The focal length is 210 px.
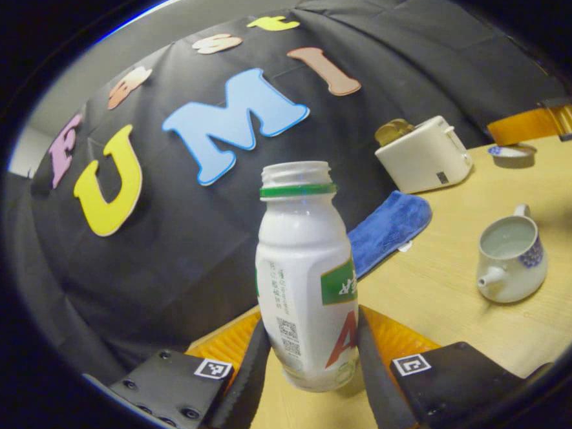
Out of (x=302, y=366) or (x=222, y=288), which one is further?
(x=222, y=288)

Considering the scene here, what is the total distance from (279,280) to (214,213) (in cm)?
46.8

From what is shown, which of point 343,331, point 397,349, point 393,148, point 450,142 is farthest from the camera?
point 393,148

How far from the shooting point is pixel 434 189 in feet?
1.539

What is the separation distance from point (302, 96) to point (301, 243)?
0.619m

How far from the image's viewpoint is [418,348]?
66 millimetres

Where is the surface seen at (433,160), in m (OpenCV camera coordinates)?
(0.361, -0.158, 0.404)

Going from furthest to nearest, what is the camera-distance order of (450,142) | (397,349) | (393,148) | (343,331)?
1. (393,148)
2. (450,142)
3. (343,331)
4. (397,349)

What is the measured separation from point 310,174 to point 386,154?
0.533 meters

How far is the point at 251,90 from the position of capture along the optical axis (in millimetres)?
527

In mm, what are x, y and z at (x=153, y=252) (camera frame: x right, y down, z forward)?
(-397, 124, 516)

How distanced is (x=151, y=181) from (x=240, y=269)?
0.391 meters

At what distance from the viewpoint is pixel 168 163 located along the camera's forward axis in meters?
0.516

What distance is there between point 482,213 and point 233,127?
2.063ft

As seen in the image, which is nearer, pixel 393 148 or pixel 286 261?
pixel 286 261

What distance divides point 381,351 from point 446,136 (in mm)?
542

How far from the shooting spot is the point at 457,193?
360 mm

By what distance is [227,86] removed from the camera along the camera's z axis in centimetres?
52.5

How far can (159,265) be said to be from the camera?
51.6 centimetres

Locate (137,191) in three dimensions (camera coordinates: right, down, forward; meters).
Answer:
(-0.450, -0.080, 0.502)

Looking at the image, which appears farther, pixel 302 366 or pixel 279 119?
pixel 279 119

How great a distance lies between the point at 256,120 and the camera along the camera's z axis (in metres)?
0.527

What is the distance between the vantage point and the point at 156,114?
0.514m
